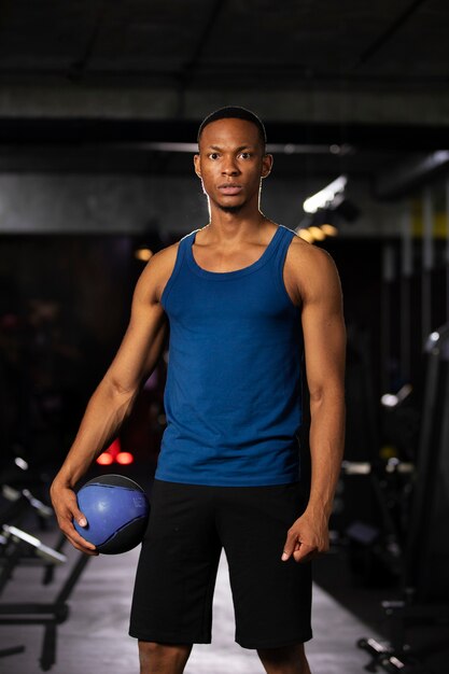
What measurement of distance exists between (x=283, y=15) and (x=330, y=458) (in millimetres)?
3791

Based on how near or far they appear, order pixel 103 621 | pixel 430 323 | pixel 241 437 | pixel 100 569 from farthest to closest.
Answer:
pixel 430 323, pixel 100 569, pixel 103 621, pixel 241 437

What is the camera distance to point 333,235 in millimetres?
7086

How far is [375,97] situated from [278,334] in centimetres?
455

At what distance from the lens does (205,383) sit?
231 cm

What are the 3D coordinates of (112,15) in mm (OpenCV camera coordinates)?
(-454, -1302, 5109)

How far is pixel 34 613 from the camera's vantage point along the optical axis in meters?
4.64

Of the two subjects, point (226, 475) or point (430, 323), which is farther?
point (430, 323)

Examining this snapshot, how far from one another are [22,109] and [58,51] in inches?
11.5

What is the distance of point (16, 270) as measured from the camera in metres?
6.42

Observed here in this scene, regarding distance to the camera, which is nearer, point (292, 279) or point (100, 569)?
point (292, 279)

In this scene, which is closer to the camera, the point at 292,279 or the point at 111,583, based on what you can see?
the point at 292,279

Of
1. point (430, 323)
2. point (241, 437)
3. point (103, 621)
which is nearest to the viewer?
point (241, 437)

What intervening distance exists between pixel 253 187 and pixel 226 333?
286 millimetres

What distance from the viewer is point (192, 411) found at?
91.5 inches

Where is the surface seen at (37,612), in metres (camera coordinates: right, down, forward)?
(-0.69, 1.01, 4.64)

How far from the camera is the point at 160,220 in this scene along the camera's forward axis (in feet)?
18.6

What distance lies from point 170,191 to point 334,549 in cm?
228

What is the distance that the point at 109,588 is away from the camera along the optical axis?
5.50 metres

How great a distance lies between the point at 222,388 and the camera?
230cm

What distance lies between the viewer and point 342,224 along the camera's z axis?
10148 millimetres

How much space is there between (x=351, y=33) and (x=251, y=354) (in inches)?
162

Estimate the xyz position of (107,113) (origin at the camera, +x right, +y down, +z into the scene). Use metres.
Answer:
(-0.51, -0.97, 5.48)
